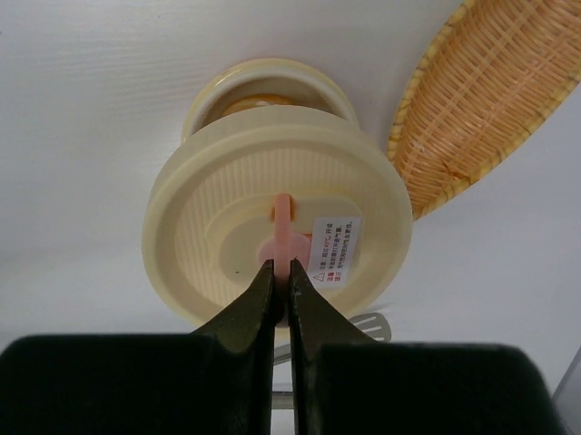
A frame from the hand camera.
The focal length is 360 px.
Q: distance from the surface at 54,35 to the surface at 565,346? Tell me briefly.
A: They're about 60.9 cm apart.
Q: How far away does the surface at 34,289 sit from the point where this was shot? Tell me briefly.
A: Close to 31.4 cm.
Q: Is the surface at 565,346 in front of the surface at 54,35, as seen from the camera?
A: no
Q: Quick one: depth of the surface at 441,313? Tell me briefly.
A: 38.5 cm from the camera.
Q: The surface at 200,148 is how far from the camera? Tell me briefly.
A: 13.0 cm or so.
Q: What is the distance between the surface at 536,268 and the surface at 441,313, measured point to point? Tell me briefly.
A: Around 10.8 cm, point to point.
Q: How long would a straight line from the surface at 34,289 to the surface at 200,148 be? Tell me briefly.
A: approx 28.2 cm
Q: Can you tell how far the surface at 437,24 is from the camera? Tell me briefly.
A: That's 24.1 cm.
